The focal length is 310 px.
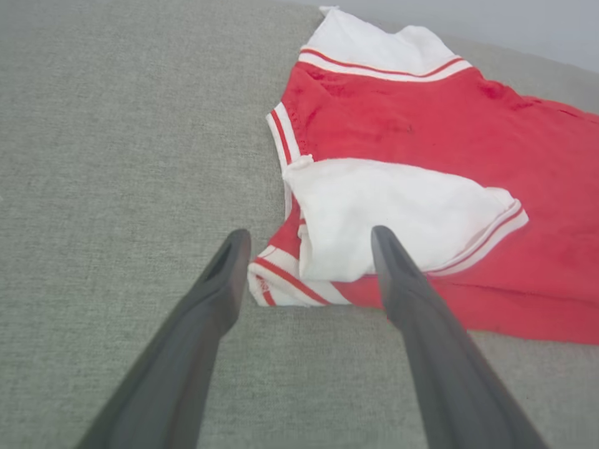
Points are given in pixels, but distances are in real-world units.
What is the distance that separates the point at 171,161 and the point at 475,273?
204 mm

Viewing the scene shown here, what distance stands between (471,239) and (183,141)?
0.19 metres

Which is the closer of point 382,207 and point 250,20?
point 382,207

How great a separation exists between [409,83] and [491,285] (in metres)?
0.18

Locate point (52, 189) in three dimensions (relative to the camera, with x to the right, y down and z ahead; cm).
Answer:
(-14.1, -2.0, 18.2)

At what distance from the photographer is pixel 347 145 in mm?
215

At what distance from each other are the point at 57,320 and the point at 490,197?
0.24 meters

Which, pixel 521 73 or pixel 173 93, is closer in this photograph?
pixel 173 93

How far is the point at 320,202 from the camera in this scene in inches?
6.14

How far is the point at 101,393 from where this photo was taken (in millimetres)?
145

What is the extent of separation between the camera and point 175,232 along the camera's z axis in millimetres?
179

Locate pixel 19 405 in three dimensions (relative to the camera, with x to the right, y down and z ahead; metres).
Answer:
(-0.124, 0.080, 0.140)

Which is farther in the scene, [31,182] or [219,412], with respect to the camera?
[31,182]

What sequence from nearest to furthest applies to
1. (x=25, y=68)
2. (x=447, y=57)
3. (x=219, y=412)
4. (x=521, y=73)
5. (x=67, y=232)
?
(x=219, y=412), (x=67, y=232), (x=25, y=68), (x=447, y=57), (x=521, y=73)

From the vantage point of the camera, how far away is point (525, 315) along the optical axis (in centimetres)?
18.6

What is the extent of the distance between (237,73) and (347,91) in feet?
0.29

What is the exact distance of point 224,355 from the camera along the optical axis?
0.517ft

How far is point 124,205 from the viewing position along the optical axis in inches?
7.18

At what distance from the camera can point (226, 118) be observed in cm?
22.0

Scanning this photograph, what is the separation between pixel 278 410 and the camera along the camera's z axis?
0.15 meters

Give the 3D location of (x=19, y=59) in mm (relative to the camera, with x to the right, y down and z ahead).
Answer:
(-205, -121, 225)

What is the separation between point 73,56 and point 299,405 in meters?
0.28

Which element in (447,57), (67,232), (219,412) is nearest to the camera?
(219,412)
